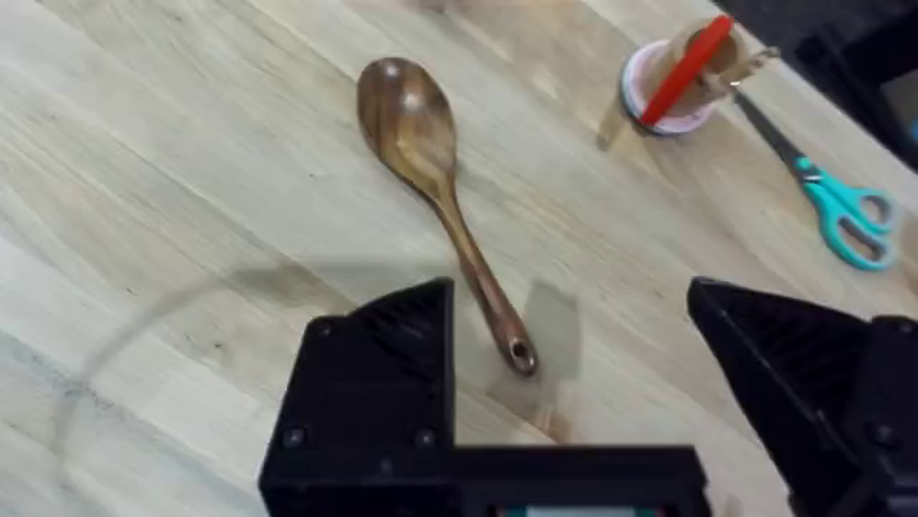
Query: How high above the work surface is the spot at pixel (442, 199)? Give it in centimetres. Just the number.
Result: 1.7
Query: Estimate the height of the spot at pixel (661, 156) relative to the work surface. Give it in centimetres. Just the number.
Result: 0.0
